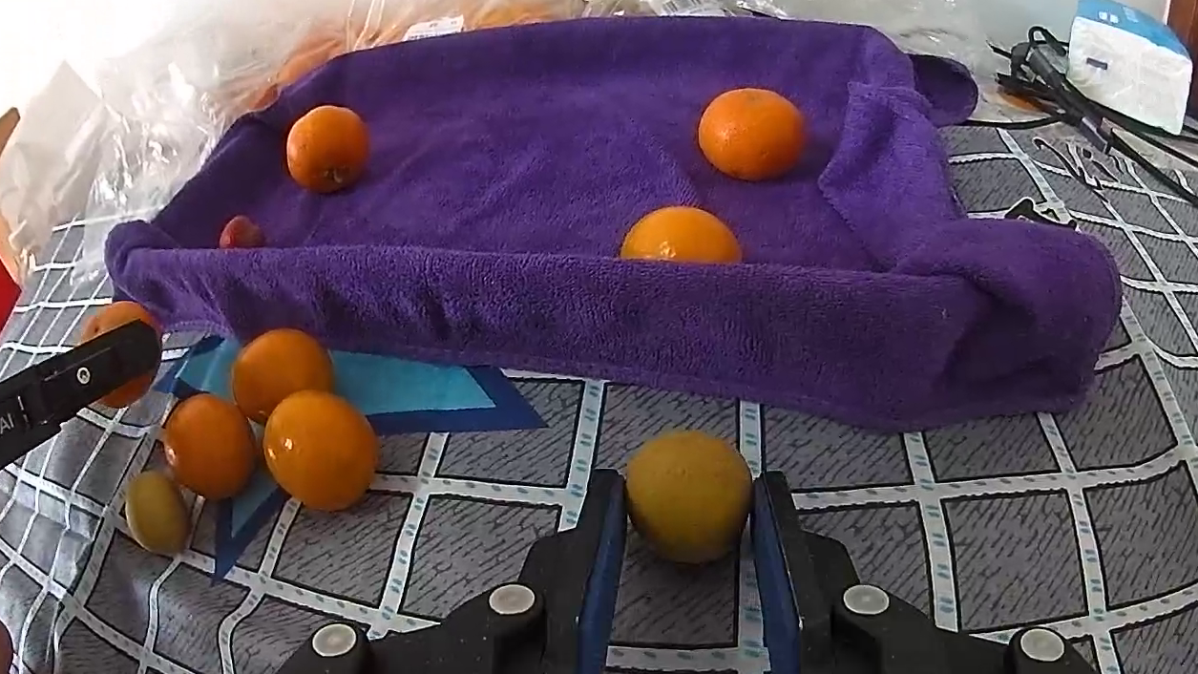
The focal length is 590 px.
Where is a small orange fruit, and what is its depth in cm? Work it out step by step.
Location: (748, 130)
Opposite edges: (698, 134), (805, 134)
Size in the image = 805 - 698 = 107 px
True size ≈ 4.0 cm
Distance = focal length * true size / size in the image = 590 * 4.0 / 107 = 22.1 cm
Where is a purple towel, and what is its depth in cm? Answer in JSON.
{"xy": [520, 152], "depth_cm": 24.3}
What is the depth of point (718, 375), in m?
0.15
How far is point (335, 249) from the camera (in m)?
0.15
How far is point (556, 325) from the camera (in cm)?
15.0
